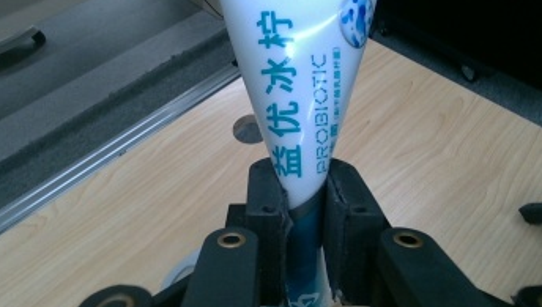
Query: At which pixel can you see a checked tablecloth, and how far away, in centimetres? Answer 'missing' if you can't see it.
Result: missing
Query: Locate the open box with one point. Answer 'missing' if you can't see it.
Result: missing
Query: Please compare the spot at pixel 120,36 and the tube located at 301,81 and say which is nearer to the camera. Answer 'missing' if you can't see it.
Result: The tube located at 301,81
